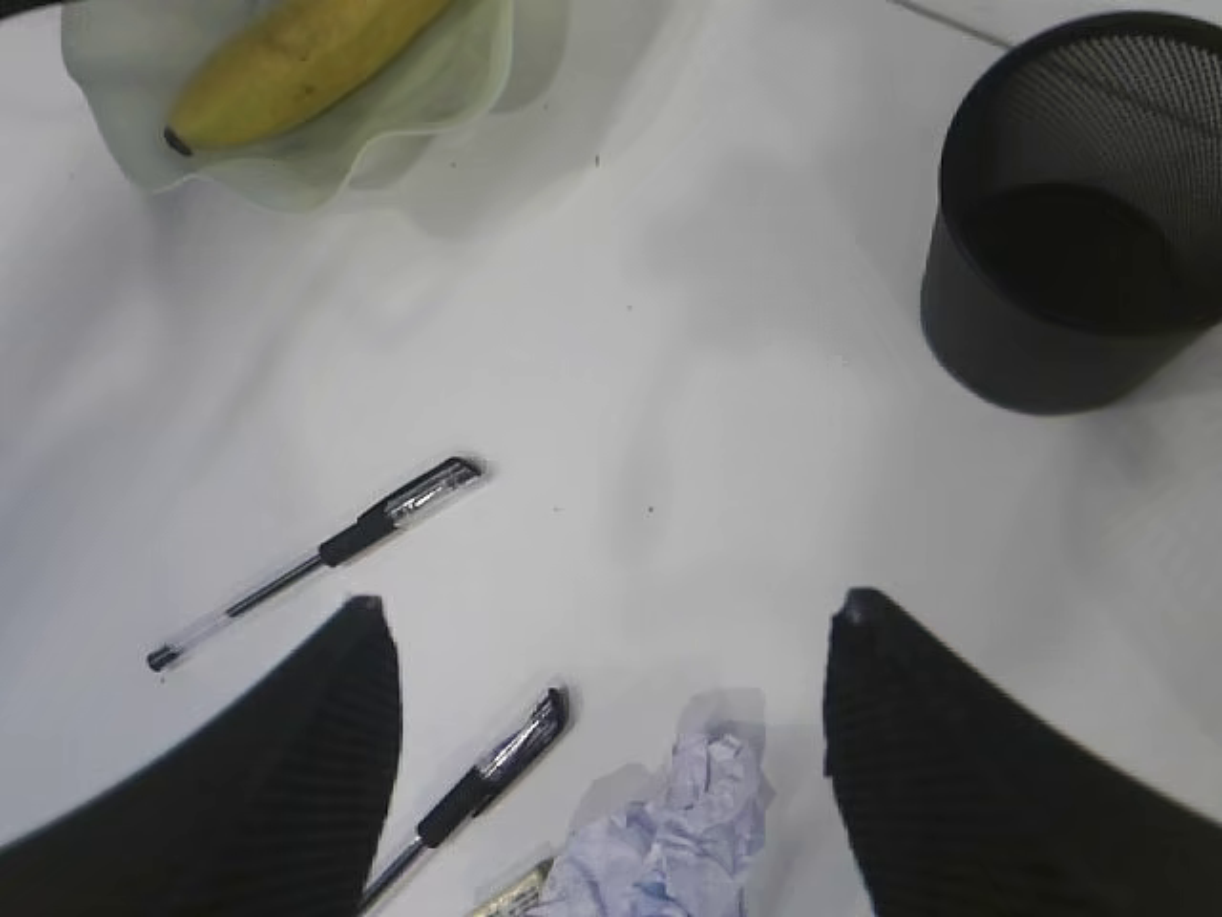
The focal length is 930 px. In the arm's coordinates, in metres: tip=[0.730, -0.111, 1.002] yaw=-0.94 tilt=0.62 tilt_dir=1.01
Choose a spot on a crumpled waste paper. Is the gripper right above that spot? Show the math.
Crumpled waste paper: pixel (659, 841)
Going straight down, the gripper lands at: (752, 578)
Gap right in the picture ~ -0.024 m
Gap up in the picture ~ -0.073 m
Picture right, in the arm's axes = (cos(yaw), sin(yaw)) = (cos(-0.94), sin(-0.94)) = (0.590, -0.808)
Picture up, in the arm's axes = (-sin(yaw), cos(yaw)) = (0.808, 0.590)
Move = gap right * picture right + gap up * picture up = -0.024 * (0.590, -0.808) + (-0.073) * (0.808, 0.590) = (-0.073, -0.024) m
Target = tip + move = (0.730, -0.111) + (-0.073, -0.024) = (0.657, -0.135) m
Distance to move = sqrt((-0.073)**2 + (-0.024)**2) = 0.077 m
Lined up (within 0.02 m)? 0.077 >= 0.02, so no
